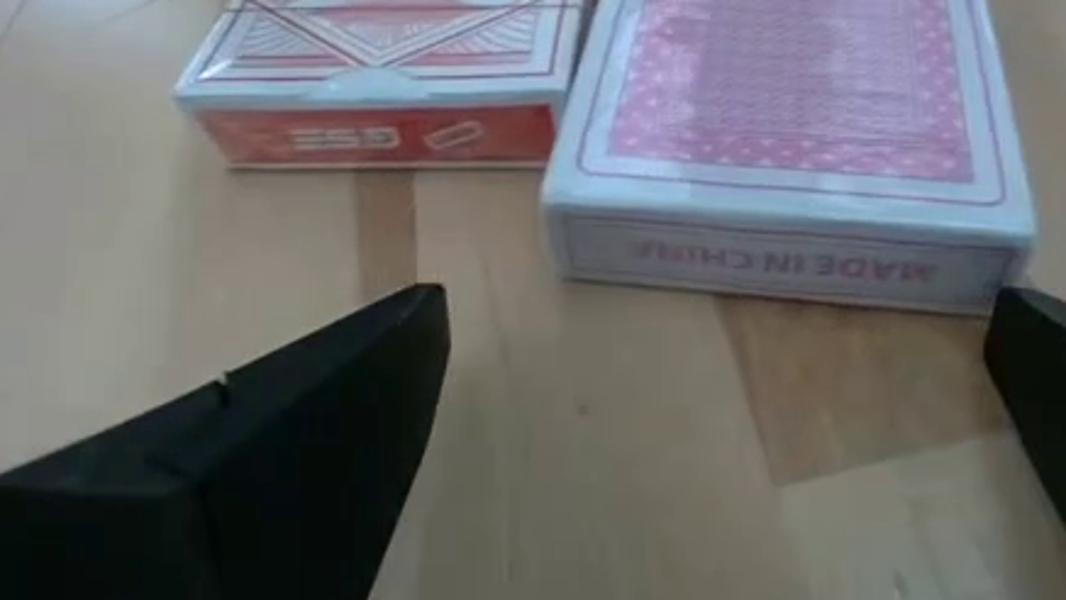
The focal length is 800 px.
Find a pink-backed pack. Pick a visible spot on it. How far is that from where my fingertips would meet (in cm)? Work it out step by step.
Where the fingertips would meet: pixel (727, 318), depth ~ 10.9 cm
Pink-backed pack: pixel (786, 84), depth ~ 12.2 cm
Forward = object depth - fingertip depth = 12.2 - 10.9 = 1.3 cm
Right of the fingertips ~ 1.0 cm
Down from the fingertips ~ -3.4 cm
Total distance = sqrt(forward**2 + right**2 + down**2) = sqrt(1.3**2 + 1.0**2 + (-3.4)**2) = 3.8 cm
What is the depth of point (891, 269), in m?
0.111
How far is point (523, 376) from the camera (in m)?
0.115
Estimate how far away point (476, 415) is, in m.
0.111
